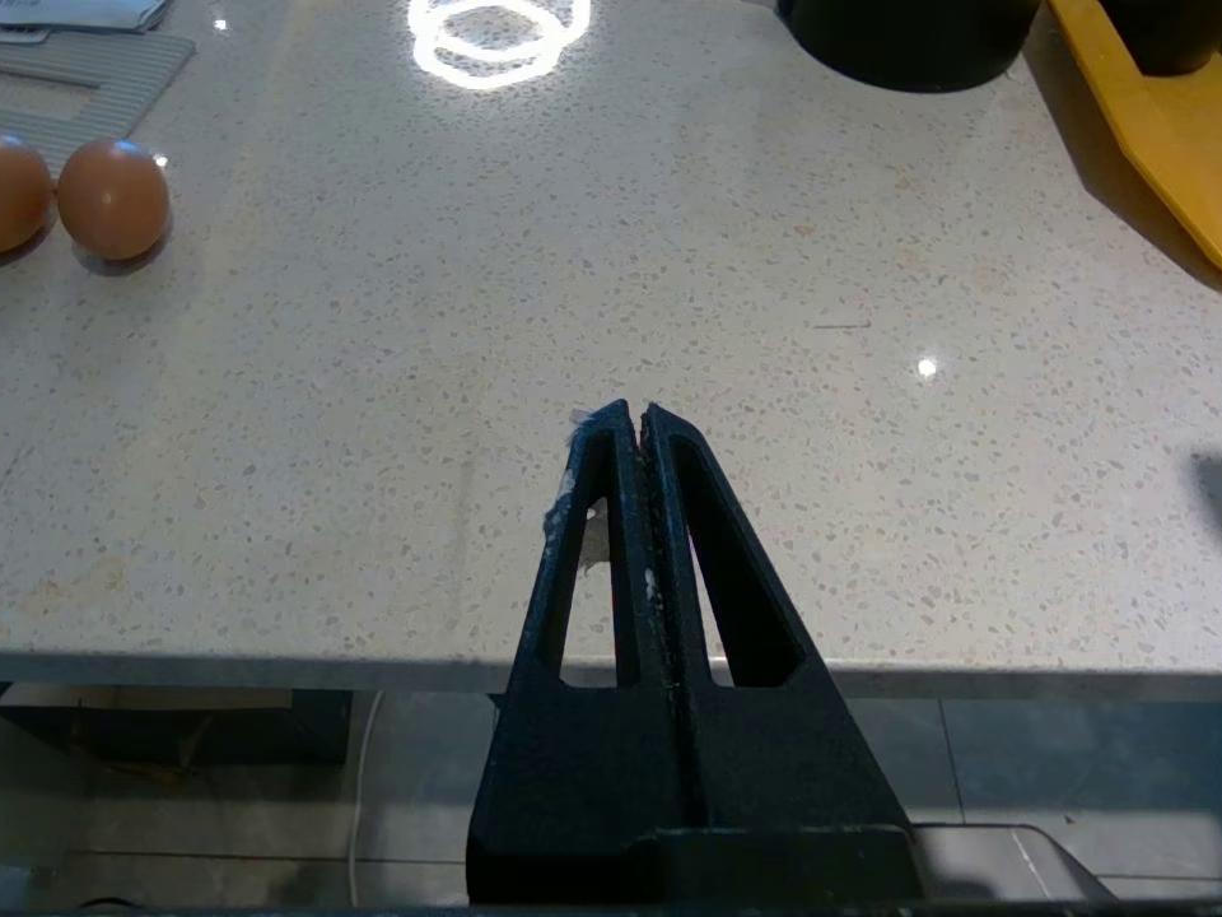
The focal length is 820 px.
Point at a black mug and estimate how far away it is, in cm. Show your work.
Position in the image: (918, 46)
Edges: (802, 45), (1021, 45)
Apparent span = 1021 − 802 = 219 px
Real span ≈ 11.5 cm
Depth = focal length × real span ÷ apparent span = 820 × 11.5 ÷ 219 = 43.1 cm
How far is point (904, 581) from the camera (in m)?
0.30
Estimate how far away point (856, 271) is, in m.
0.38
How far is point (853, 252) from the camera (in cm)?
38.4
